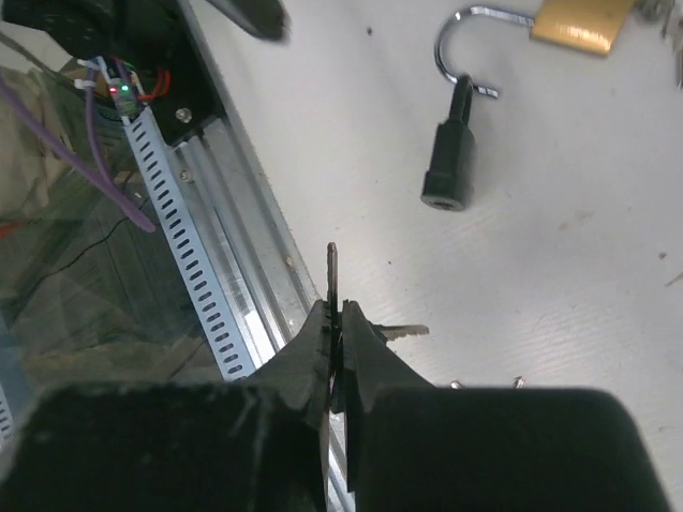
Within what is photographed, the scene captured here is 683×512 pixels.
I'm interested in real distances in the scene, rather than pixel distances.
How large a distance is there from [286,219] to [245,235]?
0.155 feet

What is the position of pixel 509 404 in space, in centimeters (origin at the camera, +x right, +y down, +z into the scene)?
(1.4, 1.2, 3.3)

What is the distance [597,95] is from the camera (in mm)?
273

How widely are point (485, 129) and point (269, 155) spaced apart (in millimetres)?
179

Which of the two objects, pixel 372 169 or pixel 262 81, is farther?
pixel 262 81

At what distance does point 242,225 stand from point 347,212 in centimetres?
10.4

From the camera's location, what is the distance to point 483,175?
0.30 meters

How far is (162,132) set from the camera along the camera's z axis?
1.322ft

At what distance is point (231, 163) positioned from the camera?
15.09 inches

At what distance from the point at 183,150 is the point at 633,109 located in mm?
367

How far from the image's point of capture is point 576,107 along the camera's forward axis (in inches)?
10.92

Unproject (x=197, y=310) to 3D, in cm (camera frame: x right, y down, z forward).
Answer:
(-14.0, 5.3, 40.5)

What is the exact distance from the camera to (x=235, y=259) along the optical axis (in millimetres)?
385

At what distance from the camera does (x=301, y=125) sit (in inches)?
13.88

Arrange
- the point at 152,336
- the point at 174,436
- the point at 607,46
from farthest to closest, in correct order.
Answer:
the point at 152,336 > the point at 607,46 > the point at 174,436

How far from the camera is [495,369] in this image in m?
0.30

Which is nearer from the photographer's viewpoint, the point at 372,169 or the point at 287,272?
the point at 372,169
